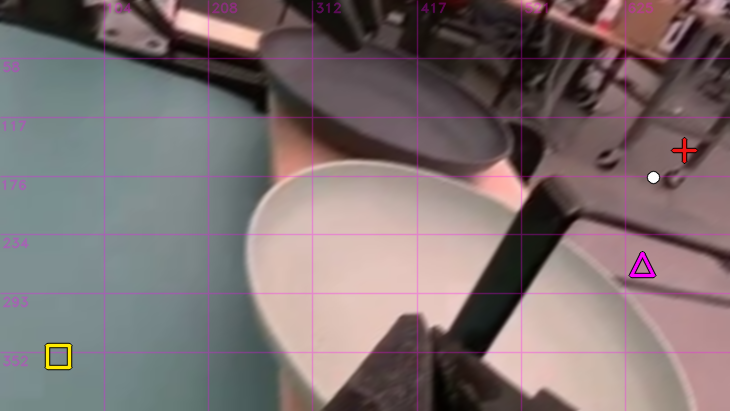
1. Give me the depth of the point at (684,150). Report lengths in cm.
386 cm
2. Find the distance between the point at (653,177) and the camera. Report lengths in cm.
354 cm
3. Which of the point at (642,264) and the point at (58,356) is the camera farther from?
the point at (642,264)
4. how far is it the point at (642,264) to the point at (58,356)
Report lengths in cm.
274 cm
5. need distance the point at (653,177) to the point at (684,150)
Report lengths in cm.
52 cm
